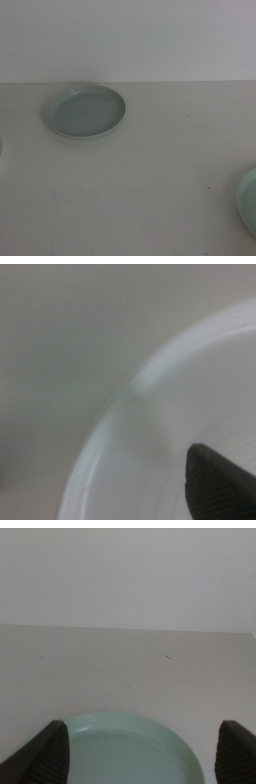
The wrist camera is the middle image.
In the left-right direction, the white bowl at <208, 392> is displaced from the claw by 4.9 cm right.
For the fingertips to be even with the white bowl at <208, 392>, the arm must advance 2.6 cm.
